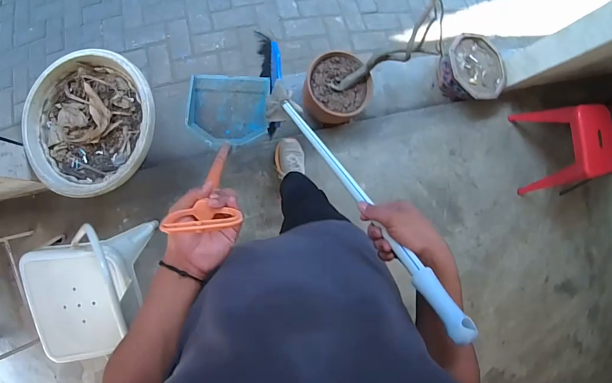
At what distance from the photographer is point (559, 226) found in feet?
5.553

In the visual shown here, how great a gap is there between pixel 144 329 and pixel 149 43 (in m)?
1.493

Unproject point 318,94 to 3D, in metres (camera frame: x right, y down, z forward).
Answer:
(0.051, -0.354, 1.316)

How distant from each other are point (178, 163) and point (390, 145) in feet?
2.927

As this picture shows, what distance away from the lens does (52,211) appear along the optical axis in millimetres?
1231

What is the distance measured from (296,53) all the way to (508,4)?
160.7 centimetres

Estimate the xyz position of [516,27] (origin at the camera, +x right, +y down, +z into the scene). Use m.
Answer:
(1.372, -0.991, 1.887)

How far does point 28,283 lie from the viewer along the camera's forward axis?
2.732ft

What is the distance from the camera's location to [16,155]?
0.915m

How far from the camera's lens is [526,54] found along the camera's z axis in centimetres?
130.7

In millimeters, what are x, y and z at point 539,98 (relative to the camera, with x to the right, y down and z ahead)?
(1255, -458, 1619)

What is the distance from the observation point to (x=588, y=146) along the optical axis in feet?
3.938

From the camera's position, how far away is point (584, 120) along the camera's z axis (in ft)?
3.925

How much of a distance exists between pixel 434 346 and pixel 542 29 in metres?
2.399

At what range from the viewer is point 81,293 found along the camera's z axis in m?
0.876

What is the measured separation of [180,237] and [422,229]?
0.303 metres

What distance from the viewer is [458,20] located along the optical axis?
5.772 feet
